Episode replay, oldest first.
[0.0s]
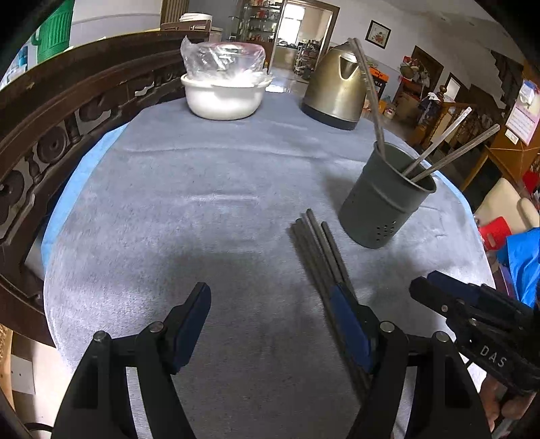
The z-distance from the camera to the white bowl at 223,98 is 30.2 cm.
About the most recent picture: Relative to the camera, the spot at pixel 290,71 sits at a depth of 357.3 cm.
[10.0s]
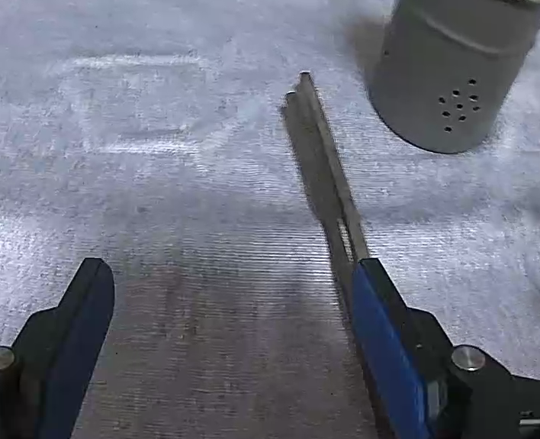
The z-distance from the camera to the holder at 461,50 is 18.8 cm.
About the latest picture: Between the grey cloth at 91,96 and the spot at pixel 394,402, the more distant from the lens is the grey cloth at 91,96.
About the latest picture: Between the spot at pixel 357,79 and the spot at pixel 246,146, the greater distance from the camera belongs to the spot at pixel 357,79.
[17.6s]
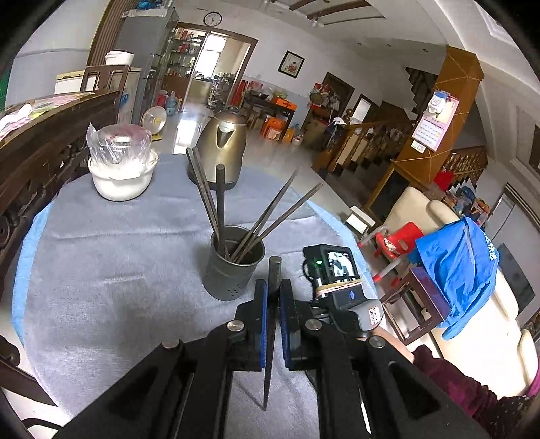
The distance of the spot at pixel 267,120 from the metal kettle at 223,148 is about 391.6 cm.
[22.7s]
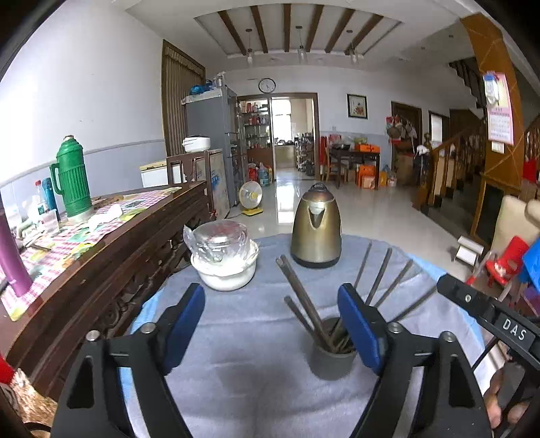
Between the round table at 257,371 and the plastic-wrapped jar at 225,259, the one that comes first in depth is the round table.
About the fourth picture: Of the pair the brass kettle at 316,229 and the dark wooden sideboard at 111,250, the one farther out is the brass kettle.
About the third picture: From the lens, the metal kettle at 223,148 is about 49.5 cm away.
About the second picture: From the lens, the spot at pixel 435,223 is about 21.3 cm away.
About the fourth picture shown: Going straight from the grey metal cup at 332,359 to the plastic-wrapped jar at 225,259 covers 32.0 cm.
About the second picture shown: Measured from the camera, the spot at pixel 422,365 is 8.1 cm away.
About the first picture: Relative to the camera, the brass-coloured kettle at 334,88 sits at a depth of 36.7 cm.
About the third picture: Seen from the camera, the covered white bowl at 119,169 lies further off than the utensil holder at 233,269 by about 6.3 cm.
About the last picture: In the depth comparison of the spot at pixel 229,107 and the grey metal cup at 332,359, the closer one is the grey metal cup at 332,359.
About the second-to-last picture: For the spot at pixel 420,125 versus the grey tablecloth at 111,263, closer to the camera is the grey tablecloth at 111,263.
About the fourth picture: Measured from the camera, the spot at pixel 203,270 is 47.4 cm away.
